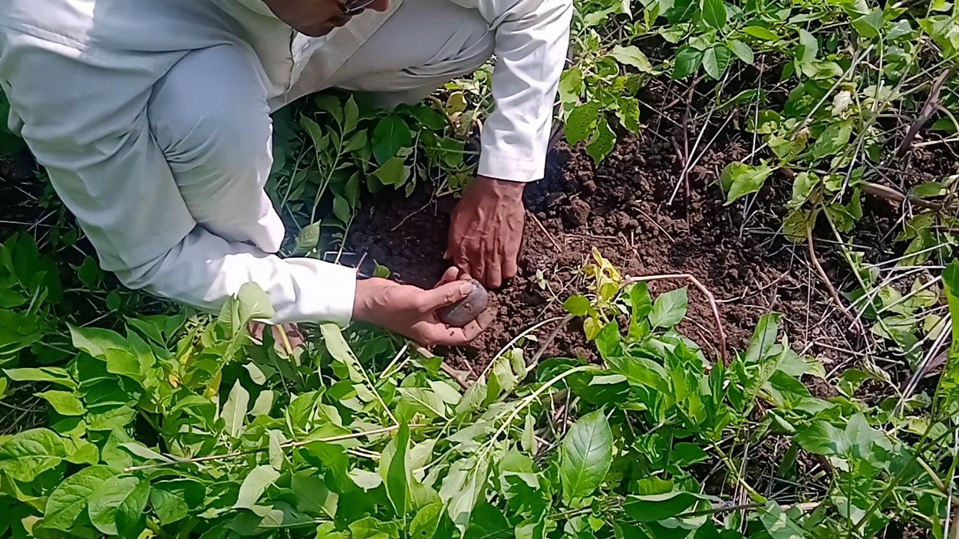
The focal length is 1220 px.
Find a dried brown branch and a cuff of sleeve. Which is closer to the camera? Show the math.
Dried brown branch: pixel (701, 290), depth ~ 164.5 cm
Cuff of sleeve: pixel (326, 291), depth ~ 149.2 cm
Compare the depths: 149.2 < 164.5
Answer: cuff of sleeve
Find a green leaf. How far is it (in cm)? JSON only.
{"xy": [586, 455], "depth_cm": 122.7}
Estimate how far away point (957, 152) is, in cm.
174.6
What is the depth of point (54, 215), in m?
1.708
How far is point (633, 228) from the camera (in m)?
1.725
